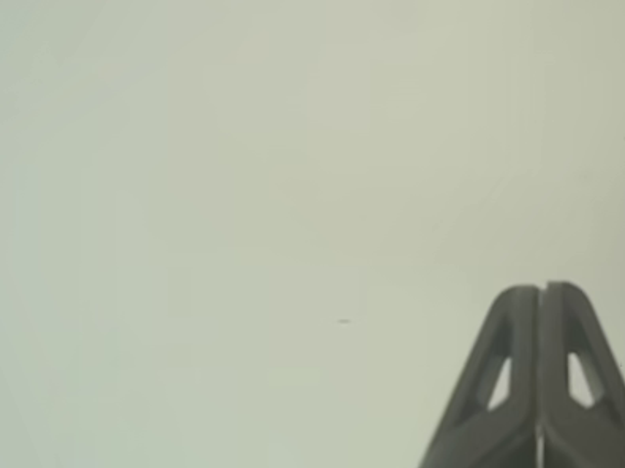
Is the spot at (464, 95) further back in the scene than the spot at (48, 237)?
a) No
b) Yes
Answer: a)
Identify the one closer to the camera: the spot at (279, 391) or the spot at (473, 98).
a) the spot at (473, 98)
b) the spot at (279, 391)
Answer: a)
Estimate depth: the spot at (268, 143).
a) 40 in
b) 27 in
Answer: b)
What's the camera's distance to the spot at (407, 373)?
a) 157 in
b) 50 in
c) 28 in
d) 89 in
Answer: c)
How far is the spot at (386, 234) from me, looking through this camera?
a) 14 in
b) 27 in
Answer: b)
